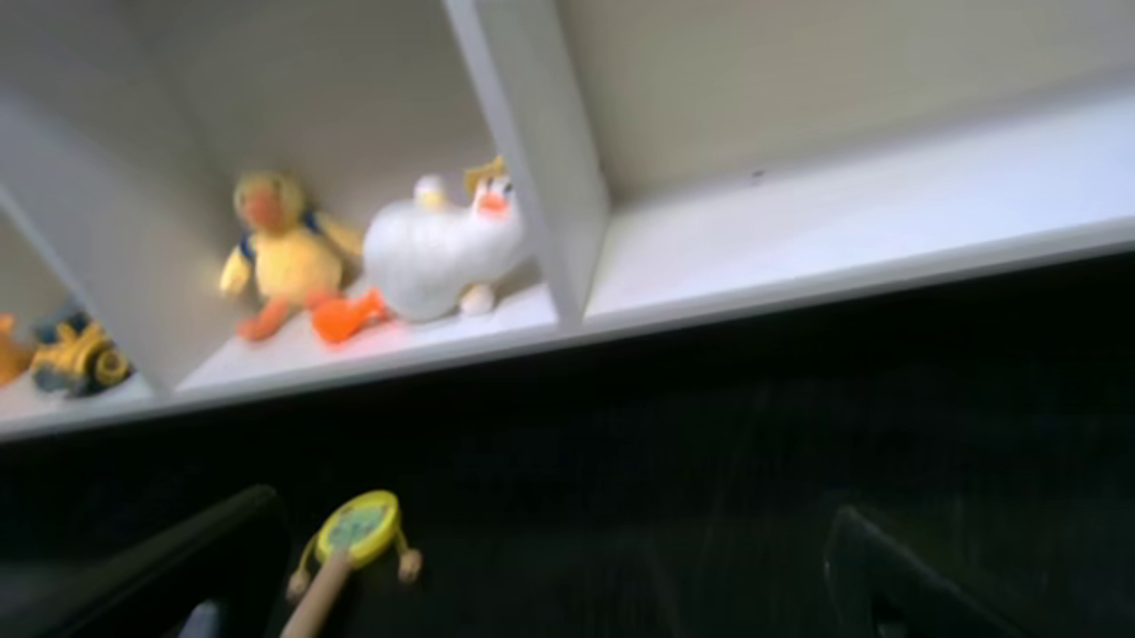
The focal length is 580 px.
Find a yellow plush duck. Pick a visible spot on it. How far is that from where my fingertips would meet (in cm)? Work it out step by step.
Where the fingertips would meet: at (566, 503), depth ≈ 9.9 cm
Yellow plush duck: at (297, 245), depth ≈ 44.7 cm
Forward = object depth - fingertip depth = 44.7 - 9.9 = 34.8 cm
Right of the fingertips ≈ -20.7 cm
Down from the fingertips ≈ -9.2 cm
Straight-line distance = sqrt(forward^2 + right^2 + down^2) = sqrt(34.8^2 + (-20.7)^2 + (-9.2)^2) = 41.5 cm
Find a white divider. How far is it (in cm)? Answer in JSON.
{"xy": [509, 36], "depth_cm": 29.0}
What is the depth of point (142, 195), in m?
0.409
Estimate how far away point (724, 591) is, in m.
0.259
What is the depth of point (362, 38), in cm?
40.2
